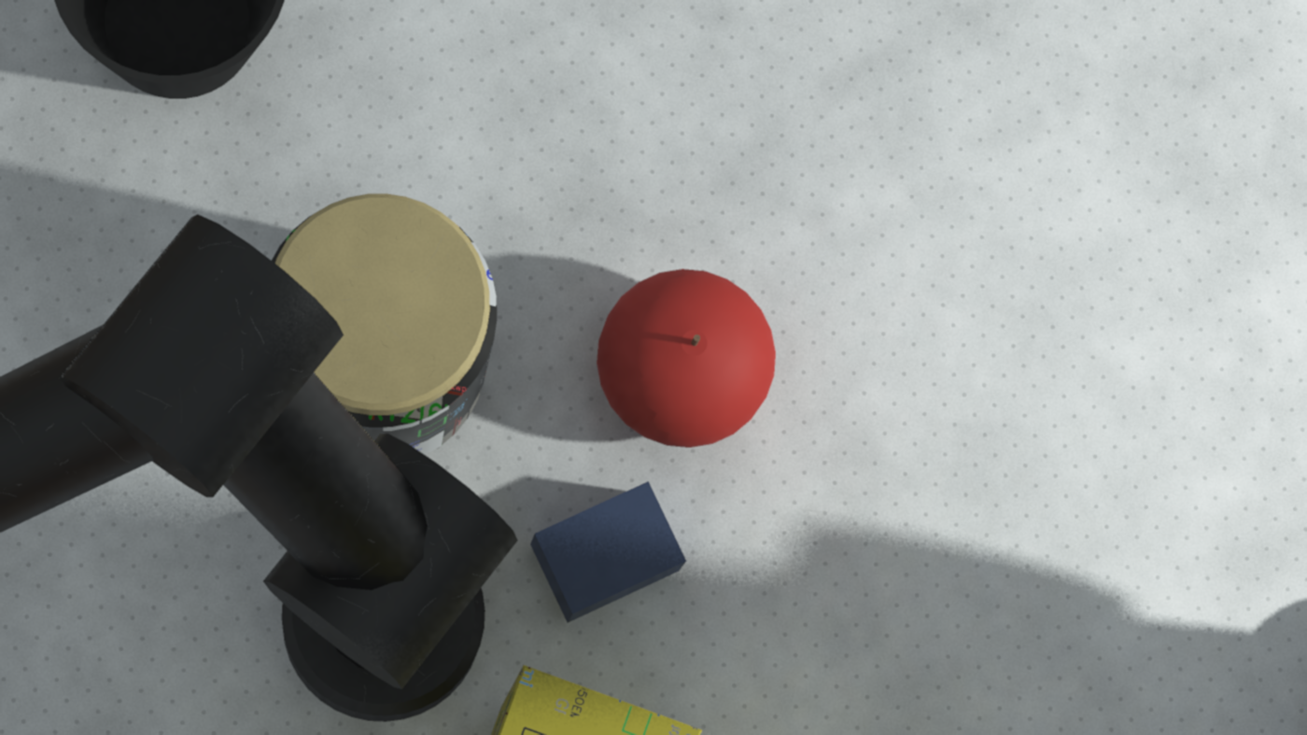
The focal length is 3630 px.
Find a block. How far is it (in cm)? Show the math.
Position in the image: (608, 551)
Opposite edges: (547, 579), (667, 523)
Span in pixels = sqrt((667 - 547)^2 + (579 - 523)^2) = 132 px
True span: about 5.1 cm
Distance = focal length * true span / span in pixels = 3630 * 5.1 / 132 = 140.2 cm
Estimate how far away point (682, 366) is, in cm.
137.7
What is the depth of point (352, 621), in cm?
119.2
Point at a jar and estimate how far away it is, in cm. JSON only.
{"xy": [398, 312], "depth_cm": 131.4}
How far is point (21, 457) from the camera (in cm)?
112.2
